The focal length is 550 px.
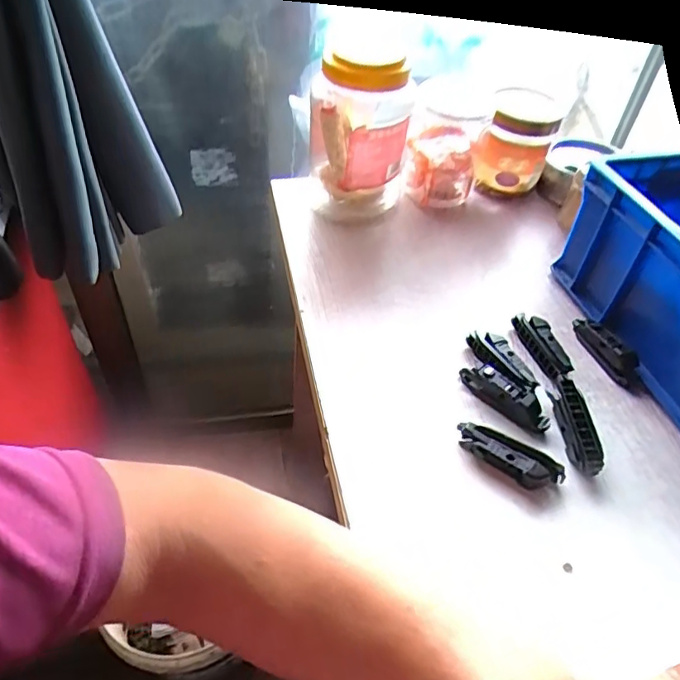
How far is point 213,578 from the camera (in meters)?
0.264

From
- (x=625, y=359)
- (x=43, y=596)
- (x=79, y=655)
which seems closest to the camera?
(x=43, y=596)

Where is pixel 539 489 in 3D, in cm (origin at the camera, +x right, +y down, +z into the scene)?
(14.6, 10.9, 40.4)

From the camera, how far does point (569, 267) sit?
0.548 metres

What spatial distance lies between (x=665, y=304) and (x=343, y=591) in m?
0.348

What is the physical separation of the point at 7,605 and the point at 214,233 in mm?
912

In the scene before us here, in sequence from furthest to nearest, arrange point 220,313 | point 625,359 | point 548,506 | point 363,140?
point 220,313, point 363,140, point 625,359, point 548,506

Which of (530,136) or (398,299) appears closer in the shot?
(398,299)

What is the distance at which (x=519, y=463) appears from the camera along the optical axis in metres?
0.398

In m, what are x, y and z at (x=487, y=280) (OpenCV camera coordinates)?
(0.149, -0.060, 0.559)

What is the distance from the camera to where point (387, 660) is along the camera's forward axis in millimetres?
273

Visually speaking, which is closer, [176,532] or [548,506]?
[176,532]

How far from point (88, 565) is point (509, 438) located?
30.3cm

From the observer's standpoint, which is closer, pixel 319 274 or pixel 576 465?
pixel 576 465

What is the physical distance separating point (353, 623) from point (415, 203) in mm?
466

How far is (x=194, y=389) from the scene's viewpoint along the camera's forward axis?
138.6 centimetres

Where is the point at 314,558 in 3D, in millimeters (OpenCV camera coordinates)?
(-13, 110, 278)

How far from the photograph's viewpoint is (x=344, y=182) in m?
0.572

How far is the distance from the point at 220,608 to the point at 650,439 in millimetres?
356

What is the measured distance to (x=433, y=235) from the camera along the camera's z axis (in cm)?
60.0

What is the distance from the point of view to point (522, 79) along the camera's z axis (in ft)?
3.495

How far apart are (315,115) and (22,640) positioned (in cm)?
46.5

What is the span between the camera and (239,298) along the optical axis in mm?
1359
